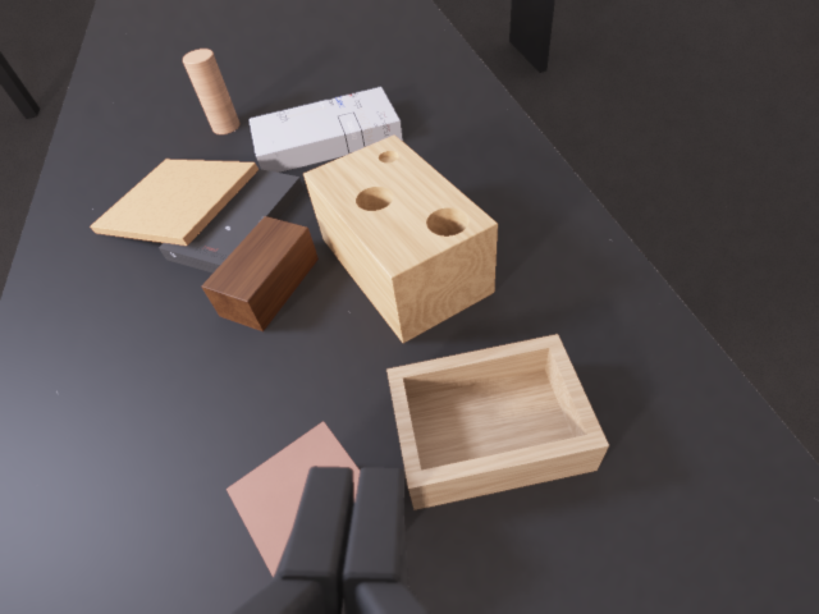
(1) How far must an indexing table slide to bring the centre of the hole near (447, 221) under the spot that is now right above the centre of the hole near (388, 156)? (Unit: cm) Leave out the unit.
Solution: 8.8
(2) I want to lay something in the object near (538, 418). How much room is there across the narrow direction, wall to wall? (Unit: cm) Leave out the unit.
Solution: 5.8
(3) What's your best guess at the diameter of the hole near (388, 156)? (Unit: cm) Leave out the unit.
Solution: 1.6
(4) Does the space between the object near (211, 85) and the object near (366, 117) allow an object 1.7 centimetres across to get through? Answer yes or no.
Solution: Yes.
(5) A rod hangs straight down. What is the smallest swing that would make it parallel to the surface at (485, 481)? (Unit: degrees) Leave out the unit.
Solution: 0
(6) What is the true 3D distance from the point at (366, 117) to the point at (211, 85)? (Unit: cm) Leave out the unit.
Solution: 16.1
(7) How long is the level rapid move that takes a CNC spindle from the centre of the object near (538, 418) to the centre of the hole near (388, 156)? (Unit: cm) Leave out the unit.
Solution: 20.2
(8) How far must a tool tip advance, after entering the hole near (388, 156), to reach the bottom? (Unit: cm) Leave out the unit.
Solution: 0.5
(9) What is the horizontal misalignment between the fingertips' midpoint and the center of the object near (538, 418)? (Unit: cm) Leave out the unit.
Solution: 11.3
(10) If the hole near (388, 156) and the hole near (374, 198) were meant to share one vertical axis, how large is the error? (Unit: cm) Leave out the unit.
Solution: 4.9
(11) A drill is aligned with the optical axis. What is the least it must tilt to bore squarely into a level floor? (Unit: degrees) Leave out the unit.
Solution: 40
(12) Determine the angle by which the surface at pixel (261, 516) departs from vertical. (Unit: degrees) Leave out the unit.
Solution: 90
